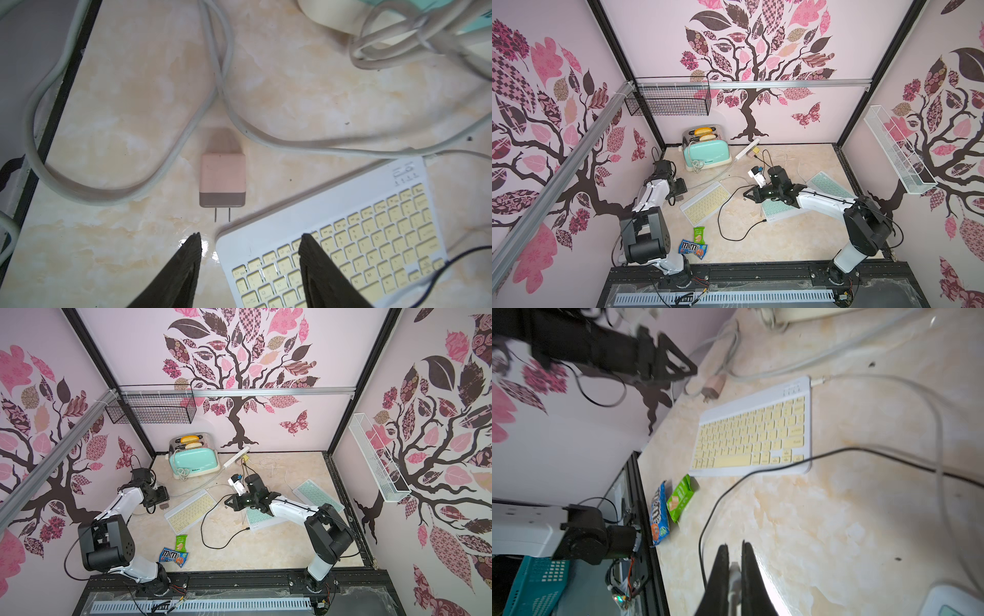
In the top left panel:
If the gripper moves 0.095 meters in the direction it points, is it still short of the adapter near <222, 181>, or not? True or false?
False
Check whether the end effector's approach axis comes within 0.05 meters of the adapter near <222, 181>. True or false?
True
